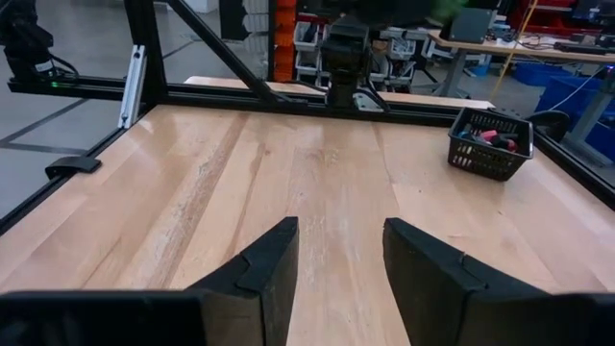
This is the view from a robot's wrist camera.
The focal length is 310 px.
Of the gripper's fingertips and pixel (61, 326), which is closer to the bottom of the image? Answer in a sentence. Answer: Pixel (61, 326) is nearer the bottom of the image than the gripper's fingertips.
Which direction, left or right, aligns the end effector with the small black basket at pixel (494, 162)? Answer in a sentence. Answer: Relative to the gripper, the small black basket is on the right.
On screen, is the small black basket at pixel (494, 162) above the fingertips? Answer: Yes.
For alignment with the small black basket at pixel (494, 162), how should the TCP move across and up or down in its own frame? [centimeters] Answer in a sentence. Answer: The alignment correction needed for the small black basket at pixel (494, 162) in the gripper's own frame is 25.3 cm right and 8.4 cm down.
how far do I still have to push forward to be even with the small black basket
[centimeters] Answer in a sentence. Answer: The approach-axis offset between the TCP and the small black basket is 32.6 cm.
